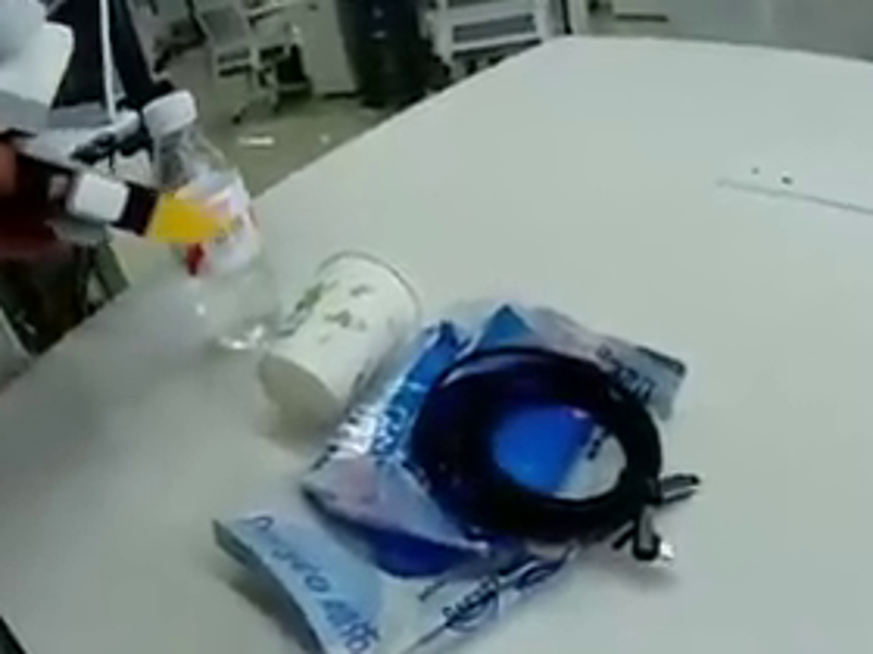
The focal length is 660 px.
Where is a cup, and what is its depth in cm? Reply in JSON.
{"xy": [356, 316], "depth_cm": 34.3}
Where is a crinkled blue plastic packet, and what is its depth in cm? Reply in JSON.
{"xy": [369, 565], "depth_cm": 27.4}
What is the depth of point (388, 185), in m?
0.62
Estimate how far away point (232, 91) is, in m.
4.21
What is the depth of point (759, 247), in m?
0.43
